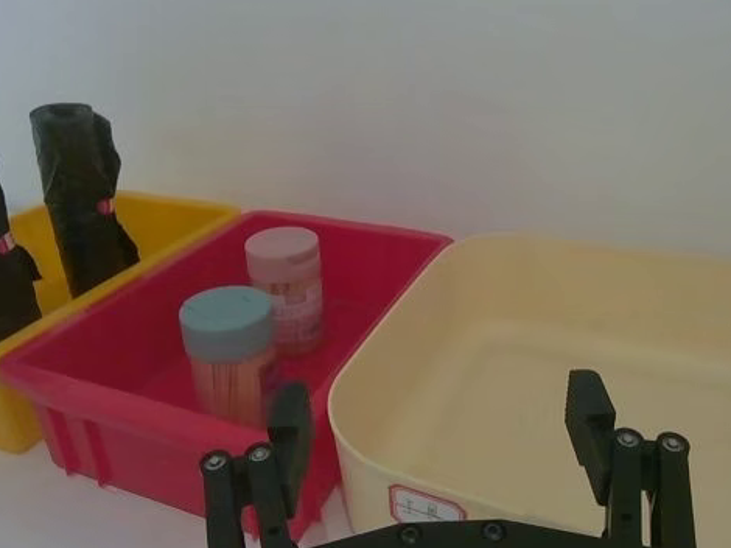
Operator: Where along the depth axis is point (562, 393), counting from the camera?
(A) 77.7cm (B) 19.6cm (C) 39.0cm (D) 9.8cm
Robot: (C) 39.0cm
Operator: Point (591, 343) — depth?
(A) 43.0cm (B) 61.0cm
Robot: (A) 43.0cm
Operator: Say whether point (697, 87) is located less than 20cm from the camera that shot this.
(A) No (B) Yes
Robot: (A) No
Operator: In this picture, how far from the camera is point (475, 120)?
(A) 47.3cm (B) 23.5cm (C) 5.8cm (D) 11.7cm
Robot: (A) 47.3cm
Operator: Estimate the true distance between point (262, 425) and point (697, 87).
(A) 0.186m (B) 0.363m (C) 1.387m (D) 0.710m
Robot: (B) 0.363m
